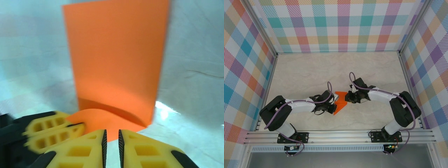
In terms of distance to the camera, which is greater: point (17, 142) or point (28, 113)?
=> point (28, 113)
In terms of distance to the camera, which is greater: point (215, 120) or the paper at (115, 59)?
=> paper at (115, 59)
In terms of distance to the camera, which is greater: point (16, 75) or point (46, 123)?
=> point (16, 75)
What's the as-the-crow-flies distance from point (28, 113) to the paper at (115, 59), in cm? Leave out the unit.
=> 28.6
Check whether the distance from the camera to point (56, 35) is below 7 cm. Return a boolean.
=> false
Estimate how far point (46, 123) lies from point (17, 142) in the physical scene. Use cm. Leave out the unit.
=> 3.2
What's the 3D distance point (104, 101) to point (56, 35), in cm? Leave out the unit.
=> 9.8
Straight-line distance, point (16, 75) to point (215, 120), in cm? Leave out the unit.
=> 33.7
